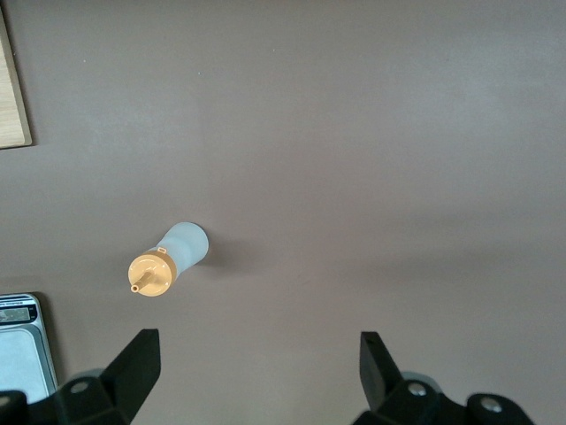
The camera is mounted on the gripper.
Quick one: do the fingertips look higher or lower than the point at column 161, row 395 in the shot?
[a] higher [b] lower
[a] higher

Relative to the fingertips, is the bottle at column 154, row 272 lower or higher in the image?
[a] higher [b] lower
[a] higher

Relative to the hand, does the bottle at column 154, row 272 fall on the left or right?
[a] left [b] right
[a] left

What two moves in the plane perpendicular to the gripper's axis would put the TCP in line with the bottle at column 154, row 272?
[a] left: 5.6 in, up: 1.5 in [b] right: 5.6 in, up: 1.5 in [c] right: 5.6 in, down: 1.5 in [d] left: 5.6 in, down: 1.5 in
[d] left: 5.6 in, down: 1.5 in

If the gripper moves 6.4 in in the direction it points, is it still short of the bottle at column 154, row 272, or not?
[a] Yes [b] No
[a] Yes

